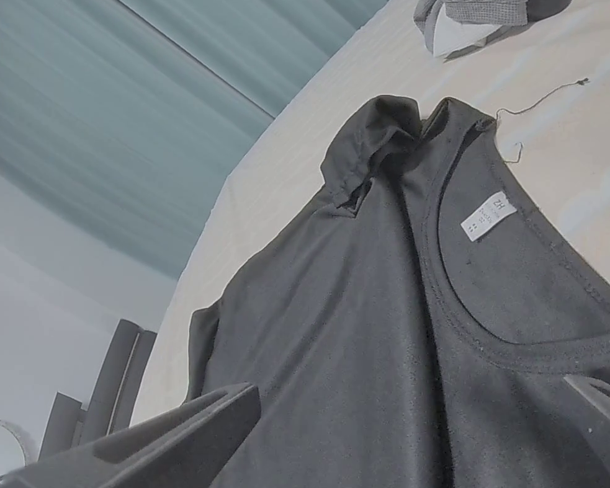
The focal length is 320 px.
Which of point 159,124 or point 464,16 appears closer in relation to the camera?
point 464,16

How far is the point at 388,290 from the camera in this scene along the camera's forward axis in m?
0.198

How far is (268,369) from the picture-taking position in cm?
29.1

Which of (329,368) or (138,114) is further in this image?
(138,114)

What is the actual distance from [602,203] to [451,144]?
0.124m

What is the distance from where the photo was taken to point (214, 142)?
68.82 inches

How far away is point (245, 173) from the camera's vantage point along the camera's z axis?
44.04 inches

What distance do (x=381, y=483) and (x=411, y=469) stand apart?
0.82 inches

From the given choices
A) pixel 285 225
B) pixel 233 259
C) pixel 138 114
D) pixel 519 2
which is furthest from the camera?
pixel 138 114

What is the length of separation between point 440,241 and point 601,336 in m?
0.111

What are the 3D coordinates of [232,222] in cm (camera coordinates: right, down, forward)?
(-17.6, -4.9, 79.3)

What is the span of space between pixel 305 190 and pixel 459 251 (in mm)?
306

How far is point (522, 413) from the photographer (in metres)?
0.099

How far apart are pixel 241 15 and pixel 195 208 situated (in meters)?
1.179

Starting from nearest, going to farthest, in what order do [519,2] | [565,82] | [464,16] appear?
1. [565,82]
2. [519,2]
3. [464,16]

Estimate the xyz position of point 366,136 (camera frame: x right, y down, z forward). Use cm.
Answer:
(4.3, -8.0, 22.7)

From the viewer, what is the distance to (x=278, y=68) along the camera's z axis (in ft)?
4.716

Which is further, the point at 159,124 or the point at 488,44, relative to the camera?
the point at 159,124

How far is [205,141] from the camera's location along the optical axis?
174.2 cm

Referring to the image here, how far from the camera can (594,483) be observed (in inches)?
2.48

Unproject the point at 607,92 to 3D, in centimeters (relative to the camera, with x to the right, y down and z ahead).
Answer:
(16.7, -8.9, 11.7)

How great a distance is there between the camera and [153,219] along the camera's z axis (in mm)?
2174

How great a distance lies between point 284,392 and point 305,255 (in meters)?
0.137
